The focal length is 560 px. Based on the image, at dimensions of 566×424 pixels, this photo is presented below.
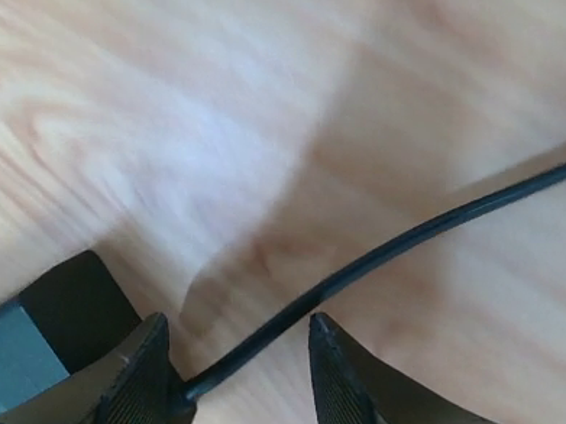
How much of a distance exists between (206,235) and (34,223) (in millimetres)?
52

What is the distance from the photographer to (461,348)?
0.145 m

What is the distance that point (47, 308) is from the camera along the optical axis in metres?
0.129

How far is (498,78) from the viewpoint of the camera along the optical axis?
0.128 meters

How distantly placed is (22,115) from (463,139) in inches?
4.48

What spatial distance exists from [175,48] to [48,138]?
44mm

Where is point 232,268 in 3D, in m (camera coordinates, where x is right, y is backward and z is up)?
(-0.014, -0.151, -0.015)

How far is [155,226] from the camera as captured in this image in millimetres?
151

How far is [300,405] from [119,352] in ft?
0.222

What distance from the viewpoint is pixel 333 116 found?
13.6cm

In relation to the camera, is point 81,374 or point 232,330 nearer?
point 81,374

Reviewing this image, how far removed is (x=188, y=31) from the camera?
0.447 feet

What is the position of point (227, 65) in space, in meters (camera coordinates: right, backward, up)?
(-0.013, -0.137, 0.035)

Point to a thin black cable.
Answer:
(433, 226)

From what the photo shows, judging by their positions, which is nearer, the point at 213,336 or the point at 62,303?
the point at 62,303

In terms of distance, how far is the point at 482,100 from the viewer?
12.9 centimetres

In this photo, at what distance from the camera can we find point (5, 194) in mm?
157

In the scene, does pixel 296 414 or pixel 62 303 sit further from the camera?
pixel 296 414
